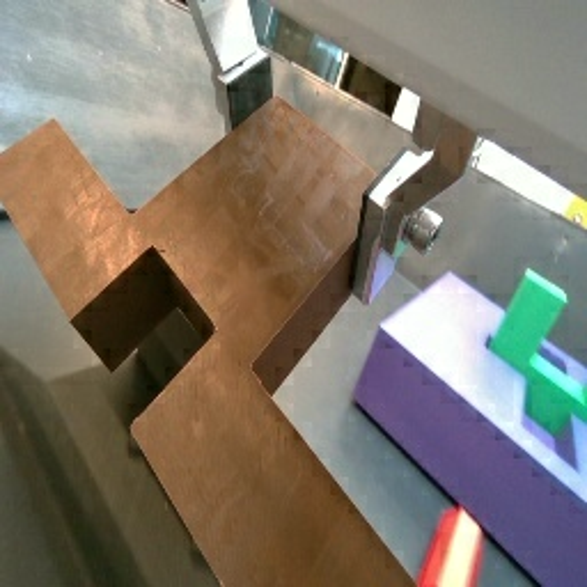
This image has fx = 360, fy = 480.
Estimate depth: the surface at (x=292, y=411).
A: 5.1 cm
B: 53.2 cm
C: 11.2 cm
D: 24.4 cm
Answer:
D: 24.4 cm
How much is the distance from the surface at (x=370, y=221) to the surface at (x=118, y=280)?
A: 8.3 cm
B: 4.7 cm
Answer:
A: 8.3 cm
So is the surface at (x=218, y=533) further from the camera than 3.8 cm, would you say?
A: No
B: Yes
Answer:
B: Yes
Give me the range from the camera to the surface at (x=129, y=365).
A: 3.1 cm
B: 5.9 cm
C: 11.1 cm
D: 20.7 cm
Answer:
D: 20.7 cm
Looking at this photo, what's the depth of the surface at (x=154, y=127)?
A: 19.4 cm
B: 38.2 cm
Answer:
B: 38.2 cm
Compute the depth of the surface at (x=370, y=221) in camera coordinates.
A: 21.4 cm
B: 40.1 cm
C: 11.4 cm
D: 75.1 cm
Answer:
C: 11.4 cm
Looking at this photo, what's the depth of the surface at (x=296, y=186)?
A: 8.0 cm
B: 13.2 cm
Answer:
B: 13.2 cm
Give me the depth of the surface at (x=118, y=280).
A: 11.7 cm
B: 20.1 cm
Answer:
A: 11.7 cm
